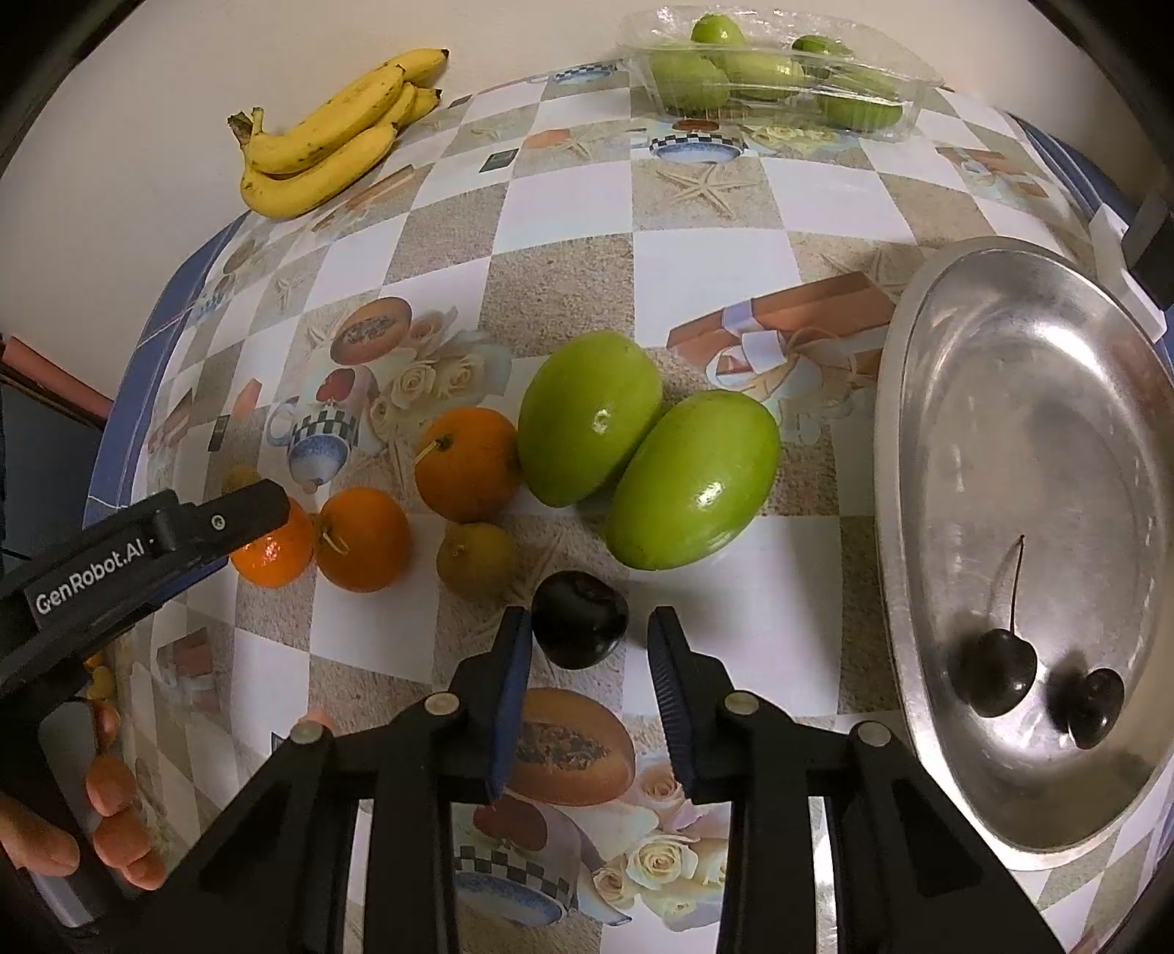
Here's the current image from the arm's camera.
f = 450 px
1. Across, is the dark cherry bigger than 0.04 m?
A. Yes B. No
B
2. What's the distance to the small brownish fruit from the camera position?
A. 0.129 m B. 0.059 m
A
